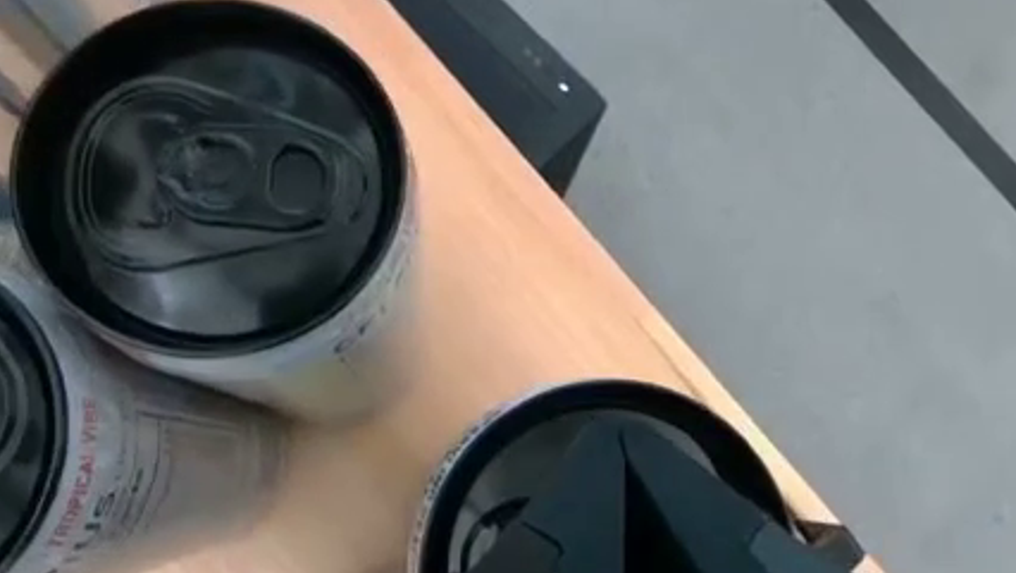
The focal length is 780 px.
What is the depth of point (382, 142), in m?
0.119
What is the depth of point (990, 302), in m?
1.415
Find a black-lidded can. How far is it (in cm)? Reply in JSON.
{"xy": [20, 466], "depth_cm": 10.3}
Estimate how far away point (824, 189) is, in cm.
140.8
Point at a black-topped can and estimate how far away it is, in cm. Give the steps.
Pixel: (215, 180)
Endpoints: (25, 124), (412, 253)
Apparent size = √((412 - 25)² + (253 - 124)²) = 408 px
True size ≈ 5.7 cm
Depth = focal length × true size / apparent size = 780 × 5.7 / 408 = 10.9 cm
